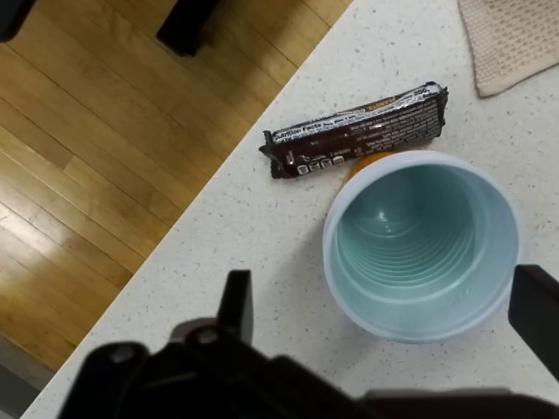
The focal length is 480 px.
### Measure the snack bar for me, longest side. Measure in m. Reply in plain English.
Approximately 0.122 m.

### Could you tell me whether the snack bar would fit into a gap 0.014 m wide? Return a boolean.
false

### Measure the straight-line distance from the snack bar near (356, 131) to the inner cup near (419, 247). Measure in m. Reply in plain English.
I get 0.088 m.

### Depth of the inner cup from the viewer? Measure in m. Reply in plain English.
Around 0.324 m.

